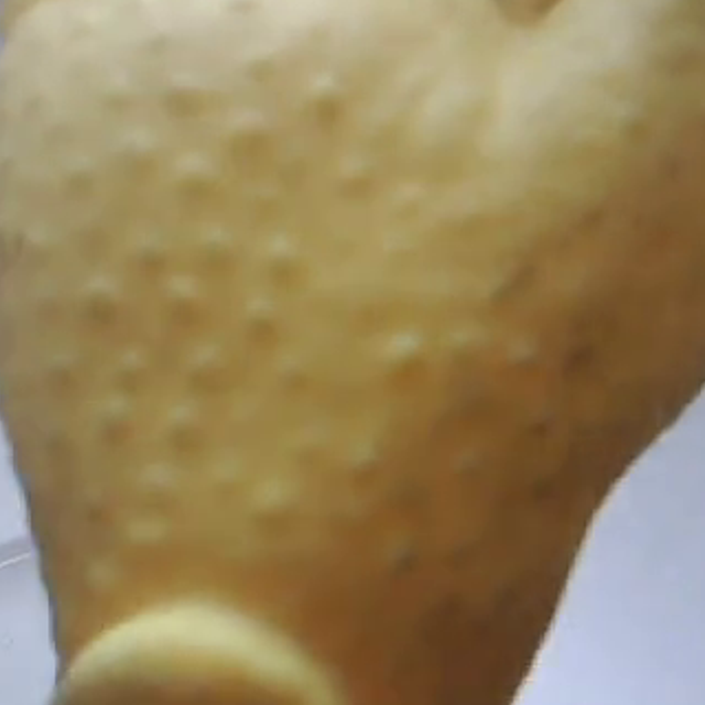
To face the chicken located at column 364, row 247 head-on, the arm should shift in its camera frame up.
